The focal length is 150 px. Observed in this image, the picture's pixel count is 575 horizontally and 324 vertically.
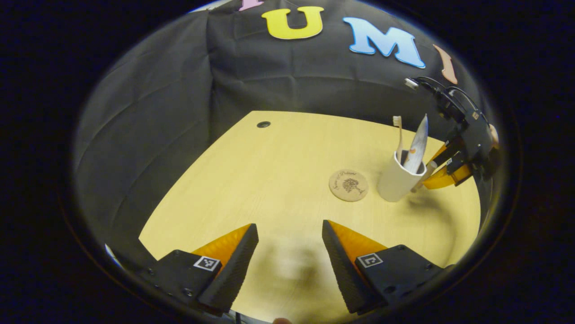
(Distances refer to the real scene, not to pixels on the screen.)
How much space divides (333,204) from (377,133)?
15.81 inches

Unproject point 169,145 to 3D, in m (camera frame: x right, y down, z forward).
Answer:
(-0.627, -0.112, 0.551)

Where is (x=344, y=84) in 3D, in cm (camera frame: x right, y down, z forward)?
(28.9, -45.9, 57.7)

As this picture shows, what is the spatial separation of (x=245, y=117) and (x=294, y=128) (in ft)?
0.955

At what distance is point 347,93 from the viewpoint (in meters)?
0.604

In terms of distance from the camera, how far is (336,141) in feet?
1.495

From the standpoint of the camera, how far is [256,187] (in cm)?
33.6

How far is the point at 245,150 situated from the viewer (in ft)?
1.468

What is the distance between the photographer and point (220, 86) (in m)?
0.745

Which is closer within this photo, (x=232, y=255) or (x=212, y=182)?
(x=232, y=255)

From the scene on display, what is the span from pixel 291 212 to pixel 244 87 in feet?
2.725

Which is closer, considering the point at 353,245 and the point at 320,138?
the point at 353,245

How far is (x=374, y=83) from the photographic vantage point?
1.661 ft

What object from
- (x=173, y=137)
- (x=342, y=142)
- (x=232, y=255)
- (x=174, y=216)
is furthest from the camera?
(x=173, y=137)

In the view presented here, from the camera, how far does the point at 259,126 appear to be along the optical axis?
574 mm

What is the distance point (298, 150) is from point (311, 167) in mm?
84

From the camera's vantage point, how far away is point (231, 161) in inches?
16.19

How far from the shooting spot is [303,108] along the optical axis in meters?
0.729

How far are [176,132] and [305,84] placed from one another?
29.77 inches

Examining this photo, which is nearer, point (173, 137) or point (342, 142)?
point (342, 142)

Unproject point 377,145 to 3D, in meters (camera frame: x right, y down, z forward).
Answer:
(0.312, -0.072, 0.423)

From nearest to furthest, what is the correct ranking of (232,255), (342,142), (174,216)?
1. (232,255)
2. (174,216)
3. (342,142)

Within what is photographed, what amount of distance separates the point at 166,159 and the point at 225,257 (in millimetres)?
774
